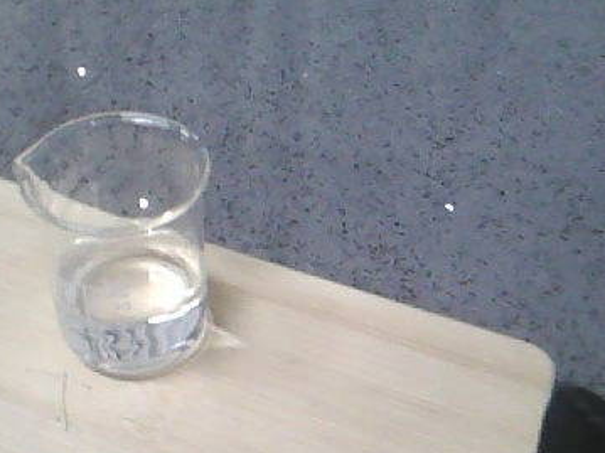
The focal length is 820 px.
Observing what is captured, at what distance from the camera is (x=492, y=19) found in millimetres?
452

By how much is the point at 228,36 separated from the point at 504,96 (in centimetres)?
14.2

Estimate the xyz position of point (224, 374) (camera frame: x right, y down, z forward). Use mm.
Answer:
(-23, 43, 240)

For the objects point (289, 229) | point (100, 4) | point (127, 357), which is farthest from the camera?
point (100, 4)

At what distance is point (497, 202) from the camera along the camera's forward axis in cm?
33.4

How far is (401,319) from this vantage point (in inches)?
10.19

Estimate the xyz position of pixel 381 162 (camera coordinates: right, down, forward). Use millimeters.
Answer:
(33, -27, 350)

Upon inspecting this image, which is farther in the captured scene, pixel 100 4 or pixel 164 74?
pixel 100 4

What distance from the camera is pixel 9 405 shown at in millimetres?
228

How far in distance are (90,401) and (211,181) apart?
127mm

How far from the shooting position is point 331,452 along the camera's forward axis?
0.22 metres

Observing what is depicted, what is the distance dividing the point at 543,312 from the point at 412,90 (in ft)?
0.47

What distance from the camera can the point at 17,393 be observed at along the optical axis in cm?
23.1

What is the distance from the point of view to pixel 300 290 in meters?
0.27

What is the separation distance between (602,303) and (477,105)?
127 mm

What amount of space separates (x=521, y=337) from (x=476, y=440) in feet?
0.21

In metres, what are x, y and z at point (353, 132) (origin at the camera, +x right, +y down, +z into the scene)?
(0.022, -0.042, 0.366)

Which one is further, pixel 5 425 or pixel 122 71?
pixel 122 71

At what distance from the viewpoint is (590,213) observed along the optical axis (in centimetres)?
33.2

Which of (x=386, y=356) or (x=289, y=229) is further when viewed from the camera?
(x=289, y=229)

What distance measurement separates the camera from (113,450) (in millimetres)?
219

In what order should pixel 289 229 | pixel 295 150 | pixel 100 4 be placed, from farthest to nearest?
pixel 100 4, pixel 295 150, pixel 289 229

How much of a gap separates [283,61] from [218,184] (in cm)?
10.2
